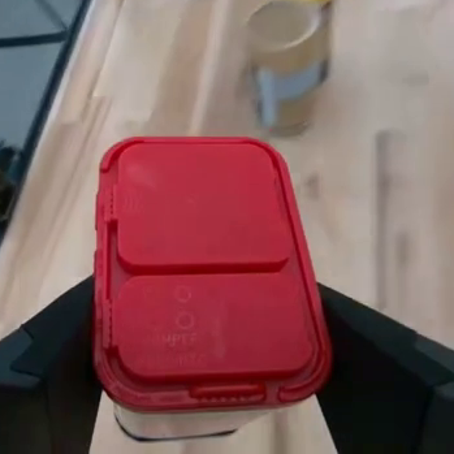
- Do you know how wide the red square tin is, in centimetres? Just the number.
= 4.6
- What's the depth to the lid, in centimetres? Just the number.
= 8.4
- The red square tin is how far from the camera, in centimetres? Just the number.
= 8.6
